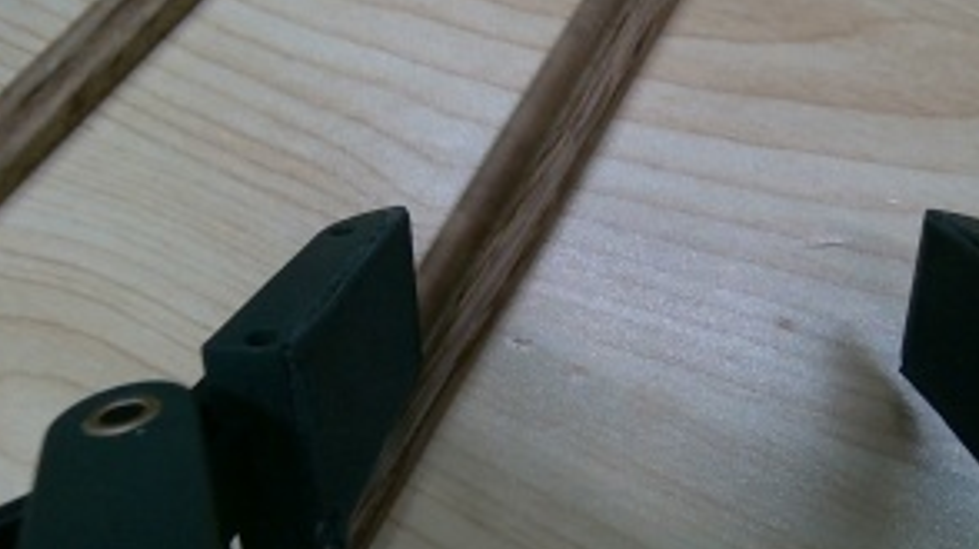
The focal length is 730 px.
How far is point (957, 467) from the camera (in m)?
0.102
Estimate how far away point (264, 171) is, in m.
0.127
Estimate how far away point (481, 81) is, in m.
0.136
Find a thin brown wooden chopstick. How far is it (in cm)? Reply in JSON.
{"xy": [8, 138], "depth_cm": 12.4}
